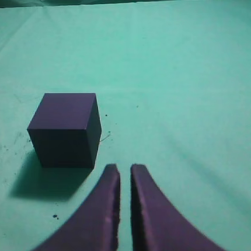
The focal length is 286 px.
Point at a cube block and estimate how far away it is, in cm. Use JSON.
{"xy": [65, 129], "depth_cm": 25.8}
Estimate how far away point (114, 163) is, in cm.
29.3
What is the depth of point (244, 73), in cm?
40.6
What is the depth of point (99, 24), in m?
0.59
